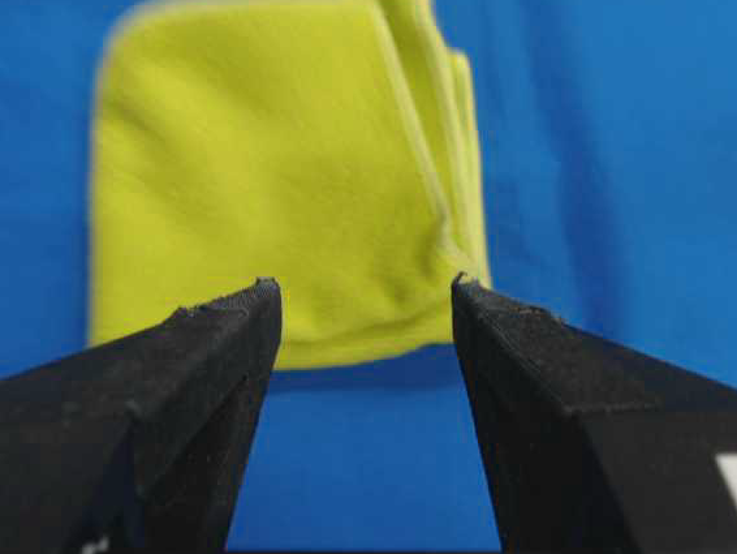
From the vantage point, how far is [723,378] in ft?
0.901

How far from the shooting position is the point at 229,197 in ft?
0.926

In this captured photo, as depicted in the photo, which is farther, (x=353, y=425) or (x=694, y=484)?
(x=353, y=425)

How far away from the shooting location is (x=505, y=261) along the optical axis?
292 millimetres

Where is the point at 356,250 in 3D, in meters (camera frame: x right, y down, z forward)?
(-0.004, -0.009, 0.272)

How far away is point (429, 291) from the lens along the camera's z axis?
0.867 ft

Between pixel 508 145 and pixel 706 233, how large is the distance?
2.96 inches

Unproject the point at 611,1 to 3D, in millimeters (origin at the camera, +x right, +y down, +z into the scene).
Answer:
(91, -104, 312)

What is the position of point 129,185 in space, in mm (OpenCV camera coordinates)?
(-83, -32, 286)

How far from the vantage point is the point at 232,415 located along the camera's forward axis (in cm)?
13.9

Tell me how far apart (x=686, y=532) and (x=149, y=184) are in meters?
0.241

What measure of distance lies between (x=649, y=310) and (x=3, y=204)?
0.783ft

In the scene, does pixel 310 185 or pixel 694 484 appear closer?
pixel 694 484

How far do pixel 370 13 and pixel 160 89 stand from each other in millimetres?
77

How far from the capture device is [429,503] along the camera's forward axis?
0.270 m

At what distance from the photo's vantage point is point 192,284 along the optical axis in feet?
0.914

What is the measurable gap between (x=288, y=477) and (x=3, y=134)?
0.173 m

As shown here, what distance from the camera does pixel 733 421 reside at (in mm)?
90

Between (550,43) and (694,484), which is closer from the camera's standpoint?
(694,484)

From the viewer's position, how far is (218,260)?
0.280m

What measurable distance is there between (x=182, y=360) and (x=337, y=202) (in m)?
0.169
